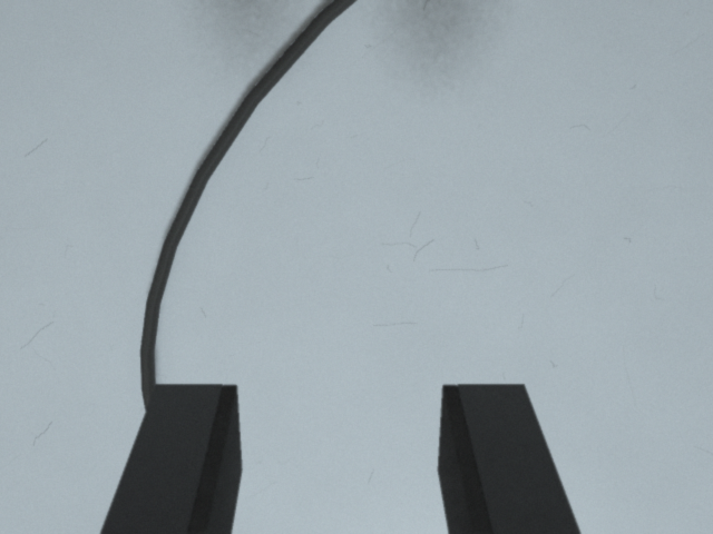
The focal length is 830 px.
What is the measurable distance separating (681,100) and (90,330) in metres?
0.170

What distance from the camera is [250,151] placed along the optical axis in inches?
8.91

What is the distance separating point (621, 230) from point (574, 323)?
1.06 inches

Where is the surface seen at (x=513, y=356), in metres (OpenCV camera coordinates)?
(0.042, 0.024, 0.224)

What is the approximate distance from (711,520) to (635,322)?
2.21 inches

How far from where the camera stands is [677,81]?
21.6 centimetres

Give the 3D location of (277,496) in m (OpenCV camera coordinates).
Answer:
(-0.022, 0.064, 0.232)

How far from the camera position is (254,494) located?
0.763ft

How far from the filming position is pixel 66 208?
232 mm

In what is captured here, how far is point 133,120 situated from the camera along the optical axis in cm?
22.8

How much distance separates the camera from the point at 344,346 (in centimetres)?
22.8

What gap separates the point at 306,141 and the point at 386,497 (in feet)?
0.328

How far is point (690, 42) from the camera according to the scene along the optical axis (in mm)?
215

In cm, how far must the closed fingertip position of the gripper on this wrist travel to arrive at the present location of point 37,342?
13.4

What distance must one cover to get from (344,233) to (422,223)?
21 millimetres

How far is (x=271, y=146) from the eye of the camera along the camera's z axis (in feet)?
0.740

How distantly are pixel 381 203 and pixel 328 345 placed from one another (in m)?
0.042

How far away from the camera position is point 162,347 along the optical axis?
0.232m

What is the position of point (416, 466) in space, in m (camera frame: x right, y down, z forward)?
(0.016, 0.055, 0.228)

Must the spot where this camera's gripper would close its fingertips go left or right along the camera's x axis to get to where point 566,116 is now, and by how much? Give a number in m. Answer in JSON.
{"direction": "right", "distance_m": 0.057}
